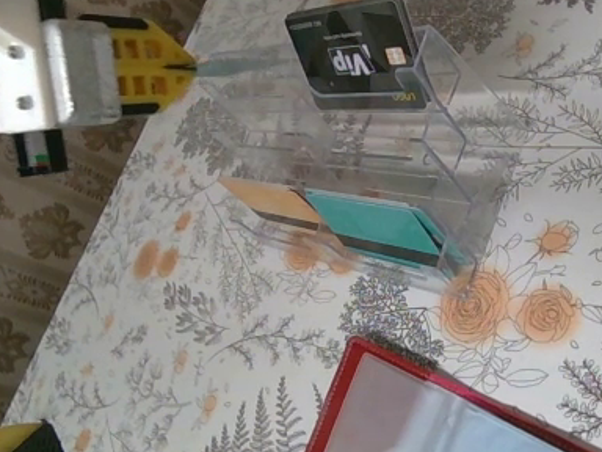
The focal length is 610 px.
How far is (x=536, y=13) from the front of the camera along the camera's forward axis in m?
0.36

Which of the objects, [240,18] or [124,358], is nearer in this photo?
[124,358]

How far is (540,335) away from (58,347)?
51.4 centimetres

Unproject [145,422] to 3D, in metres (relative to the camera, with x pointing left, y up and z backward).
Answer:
(0.118, -0.150, -0.483)

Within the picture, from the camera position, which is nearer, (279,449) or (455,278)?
(455,278)

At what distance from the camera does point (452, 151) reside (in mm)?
364

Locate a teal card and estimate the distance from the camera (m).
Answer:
(384, 231), 0.321 m

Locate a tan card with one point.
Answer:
[265, 198]

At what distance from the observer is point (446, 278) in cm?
33.2

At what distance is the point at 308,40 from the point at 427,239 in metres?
0.12

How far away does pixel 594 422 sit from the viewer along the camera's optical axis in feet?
0.81

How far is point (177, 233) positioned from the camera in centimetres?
56.3

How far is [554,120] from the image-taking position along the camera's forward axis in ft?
1.05

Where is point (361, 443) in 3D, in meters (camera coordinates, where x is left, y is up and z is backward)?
(-0.032, -0.113, -0.320)

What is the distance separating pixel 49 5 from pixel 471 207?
228 millimetres

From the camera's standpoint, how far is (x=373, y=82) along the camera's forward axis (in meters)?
0.31

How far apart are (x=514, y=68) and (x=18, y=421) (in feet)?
1.90

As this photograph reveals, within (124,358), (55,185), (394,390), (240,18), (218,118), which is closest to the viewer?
(394,390)

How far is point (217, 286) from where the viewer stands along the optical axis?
1.596 feet
